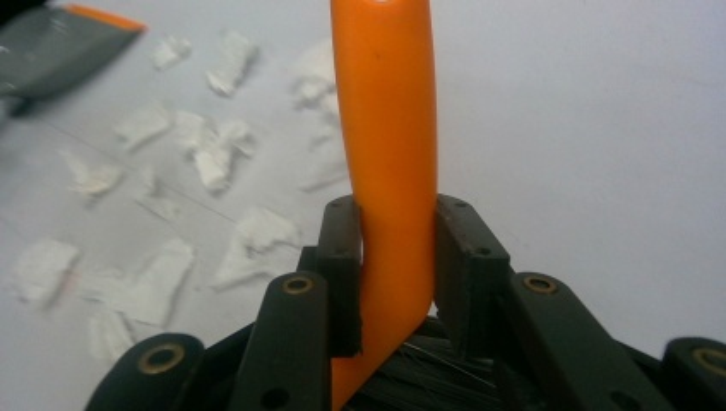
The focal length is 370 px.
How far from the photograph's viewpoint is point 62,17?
1.515 ft

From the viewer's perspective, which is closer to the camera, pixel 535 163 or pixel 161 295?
pixel 535 163

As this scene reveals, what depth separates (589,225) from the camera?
0.590 feet

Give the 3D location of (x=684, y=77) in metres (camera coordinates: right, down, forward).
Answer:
(0.172, -0.068, 0.198)

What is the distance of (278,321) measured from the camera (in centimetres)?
6.1

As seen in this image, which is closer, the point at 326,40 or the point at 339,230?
the point at 339,230

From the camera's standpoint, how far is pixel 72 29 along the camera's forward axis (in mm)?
442

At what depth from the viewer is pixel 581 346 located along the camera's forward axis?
55 millimetres

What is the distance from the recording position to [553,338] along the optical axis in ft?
0.18

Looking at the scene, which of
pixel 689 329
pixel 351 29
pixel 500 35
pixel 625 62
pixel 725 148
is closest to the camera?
pixel 351 29

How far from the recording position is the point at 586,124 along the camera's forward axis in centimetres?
20.2

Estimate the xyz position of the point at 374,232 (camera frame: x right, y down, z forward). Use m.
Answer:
(0.003, 0.007, 0.094)

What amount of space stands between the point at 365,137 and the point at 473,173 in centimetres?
13.6

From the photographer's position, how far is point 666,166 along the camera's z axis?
0.593ft

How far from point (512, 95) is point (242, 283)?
19.8 centimetres

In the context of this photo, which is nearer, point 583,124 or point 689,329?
point 689,329

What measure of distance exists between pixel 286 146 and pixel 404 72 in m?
0.19

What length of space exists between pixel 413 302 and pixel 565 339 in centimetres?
4.5

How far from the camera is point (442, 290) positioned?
0.09 metres

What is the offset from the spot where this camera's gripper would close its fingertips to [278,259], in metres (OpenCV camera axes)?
(-0.059, 0.026, 0.109)

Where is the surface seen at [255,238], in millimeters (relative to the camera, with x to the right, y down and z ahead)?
(-64, 20, 224)

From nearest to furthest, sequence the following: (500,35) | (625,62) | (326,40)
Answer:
(625,62) → (500,35) → (326,40)

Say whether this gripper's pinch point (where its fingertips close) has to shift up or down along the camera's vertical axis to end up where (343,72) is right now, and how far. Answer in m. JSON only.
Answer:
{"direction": "up", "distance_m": 0.037}

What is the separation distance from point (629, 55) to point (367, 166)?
21.0 centimetres

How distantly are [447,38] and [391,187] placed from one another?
0.690 feet

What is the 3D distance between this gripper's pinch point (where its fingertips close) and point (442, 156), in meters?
0.12

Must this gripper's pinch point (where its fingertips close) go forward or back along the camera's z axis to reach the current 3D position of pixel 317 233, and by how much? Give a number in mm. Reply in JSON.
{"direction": "forward", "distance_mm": 109}
